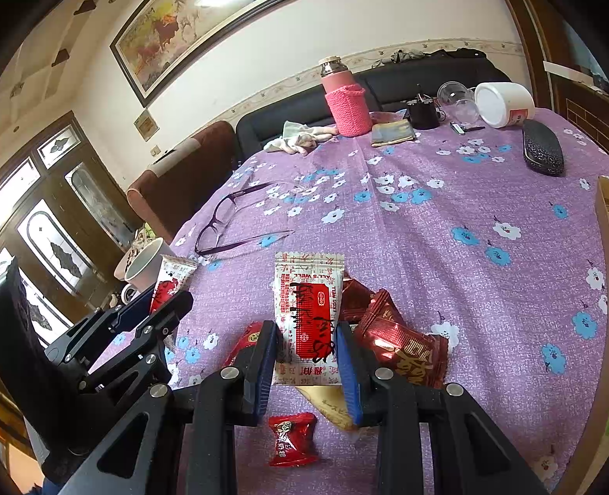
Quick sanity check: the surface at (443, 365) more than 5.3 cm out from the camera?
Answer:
Yes
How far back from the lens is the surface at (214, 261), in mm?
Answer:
321 mm
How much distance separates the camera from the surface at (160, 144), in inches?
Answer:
78.0 in
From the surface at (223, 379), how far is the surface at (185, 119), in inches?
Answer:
90.7 in
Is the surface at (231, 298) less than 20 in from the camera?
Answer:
Yes
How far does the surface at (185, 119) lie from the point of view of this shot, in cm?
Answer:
173.8 cm
